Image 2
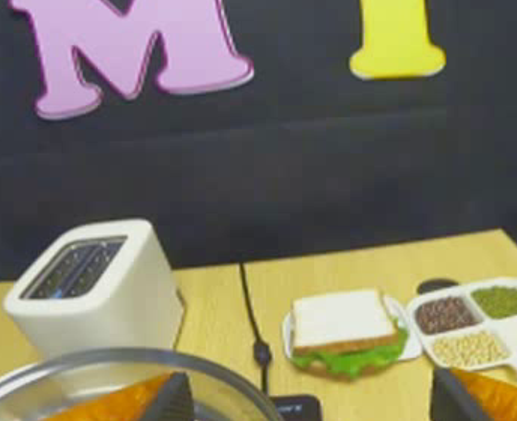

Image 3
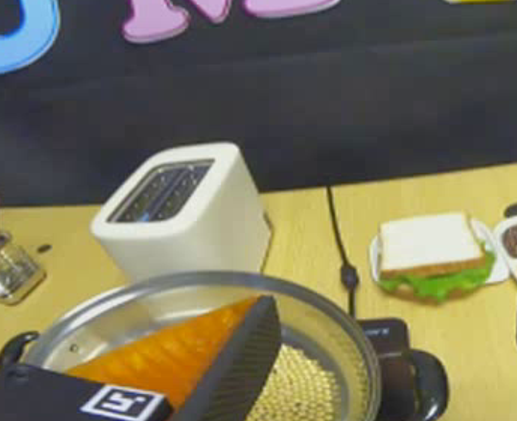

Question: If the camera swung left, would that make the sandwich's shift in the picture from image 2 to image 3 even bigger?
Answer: yes

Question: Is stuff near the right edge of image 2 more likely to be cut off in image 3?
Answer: yes

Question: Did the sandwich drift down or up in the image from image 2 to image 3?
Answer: up

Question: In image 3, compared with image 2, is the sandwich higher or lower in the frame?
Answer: higher

